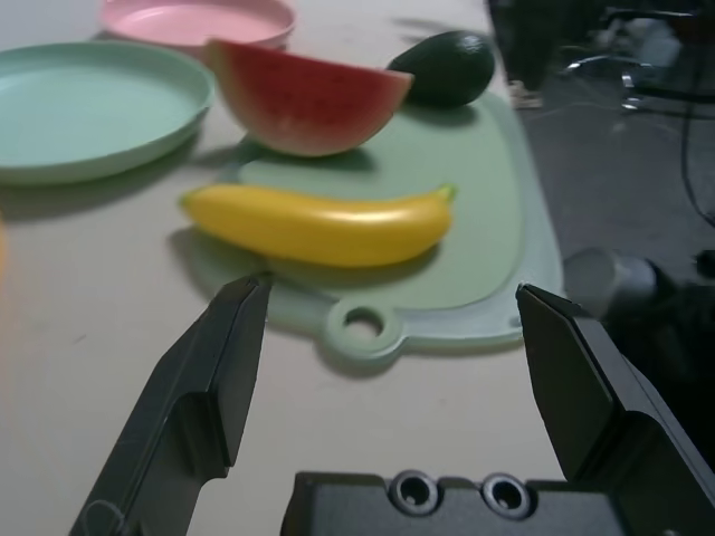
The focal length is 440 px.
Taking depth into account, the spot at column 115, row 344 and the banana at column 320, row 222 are 11 cm apart.
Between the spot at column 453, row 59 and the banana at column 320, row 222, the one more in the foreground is the banana at column 320, row 222.
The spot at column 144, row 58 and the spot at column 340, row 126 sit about 21 cm from each other.
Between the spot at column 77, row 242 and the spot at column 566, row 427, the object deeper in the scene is the spot at column 77, row 242.
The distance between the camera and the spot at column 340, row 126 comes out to 28 cm.
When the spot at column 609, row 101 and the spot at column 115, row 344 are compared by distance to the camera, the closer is the spot at column 115, row 344.
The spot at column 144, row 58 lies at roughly 36 cm from the camera.
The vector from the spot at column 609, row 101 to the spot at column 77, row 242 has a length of 258 cm.
